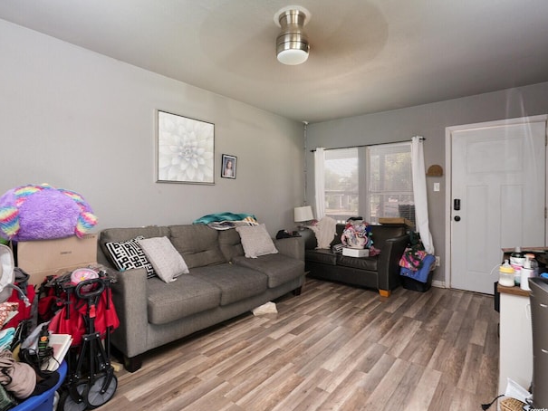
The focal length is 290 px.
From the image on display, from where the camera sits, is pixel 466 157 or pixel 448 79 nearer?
pixel 448 79

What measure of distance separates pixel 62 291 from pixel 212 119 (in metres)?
2.52

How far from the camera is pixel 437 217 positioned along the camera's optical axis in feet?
12.9

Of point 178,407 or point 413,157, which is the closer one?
point 178,407

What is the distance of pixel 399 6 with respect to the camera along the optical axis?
6.24 feet

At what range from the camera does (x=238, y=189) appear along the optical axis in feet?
13.2

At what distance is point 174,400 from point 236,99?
3.36 meters

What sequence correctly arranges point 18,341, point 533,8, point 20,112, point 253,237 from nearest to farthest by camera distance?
1. point 18,341
2. point 533,8
3. point 20,112
4. point 253,237

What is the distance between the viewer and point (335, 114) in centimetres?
455

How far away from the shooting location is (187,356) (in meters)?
2.22

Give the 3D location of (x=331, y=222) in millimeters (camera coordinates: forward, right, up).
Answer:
(4446, 902, -259)

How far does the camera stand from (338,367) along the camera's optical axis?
2.06 meters

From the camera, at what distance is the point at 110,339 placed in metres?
2.02

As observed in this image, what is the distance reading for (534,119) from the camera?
3.26m

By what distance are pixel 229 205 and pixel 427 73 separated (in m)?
2.77

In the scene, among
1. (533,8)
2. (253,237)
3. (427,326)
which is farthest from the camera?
(253,237)

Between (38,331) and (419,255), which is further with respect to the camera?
(419,255)

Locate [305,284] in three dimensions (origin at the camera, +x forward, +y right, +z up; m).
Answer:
(4.03, 0.45, -1.11)

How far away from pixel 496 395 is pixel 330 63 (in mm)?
2833

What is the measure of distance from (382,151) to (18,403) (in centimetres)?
451

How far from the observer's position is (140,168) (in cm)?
299

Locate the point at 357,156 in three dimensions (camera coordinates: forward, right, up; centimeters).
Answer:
(464, 136, 81)

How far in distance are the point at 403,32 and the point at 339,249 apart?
2667mm
